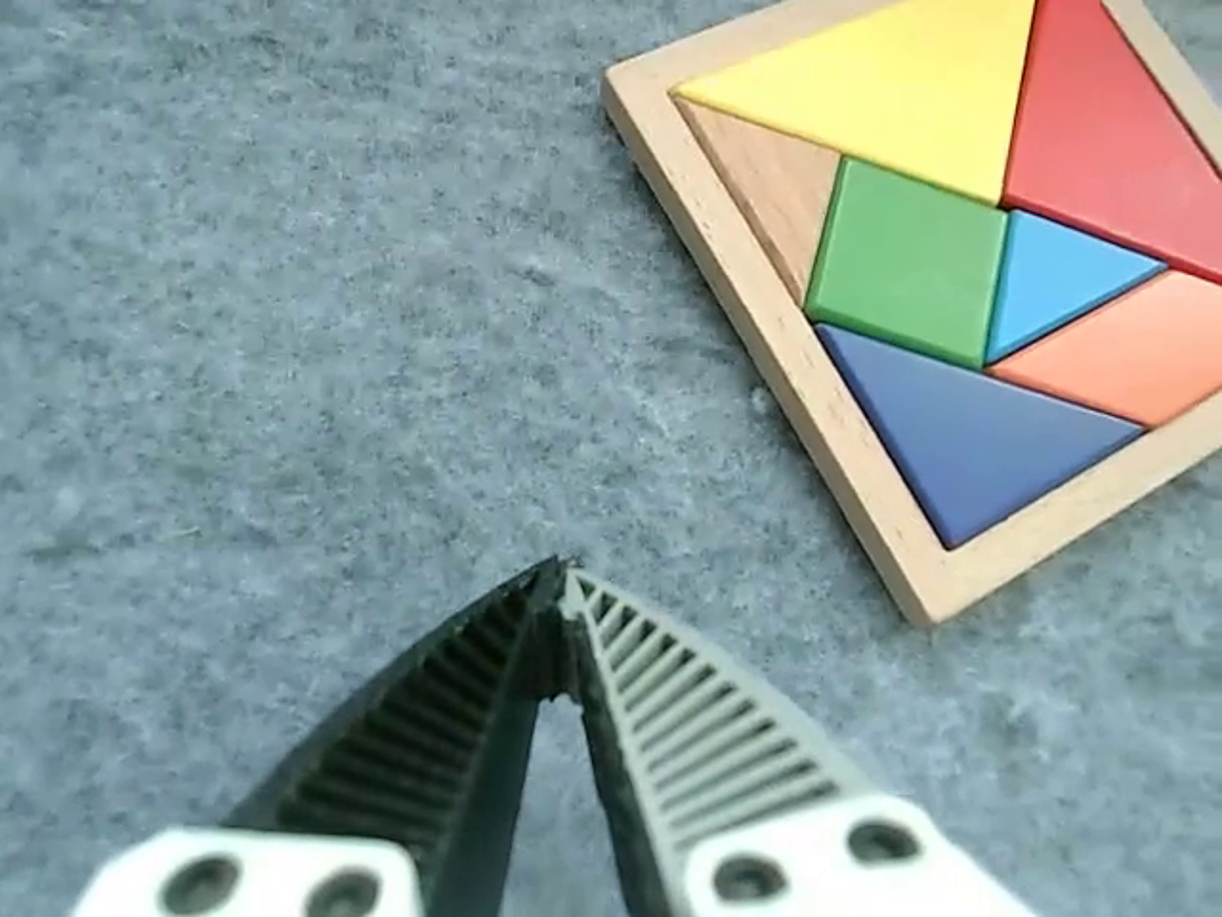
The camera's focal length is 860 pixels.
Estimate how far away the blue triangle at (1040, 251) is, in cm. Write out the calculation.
Physical span ≈ 2.3 cm
Edge pixels: (1019, 211), (1076, 317)
Apparent span = √((1076 − 1019)² + (317 − 211)²) = 120 px
Distance from the camera = focal length × physical span / apparent span = 860 × 2.3 / 120 = 16.5 cm
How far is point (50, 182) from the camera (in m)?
0.153
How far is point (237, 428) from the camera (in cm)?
14.7
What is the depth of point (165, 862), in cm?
7.2
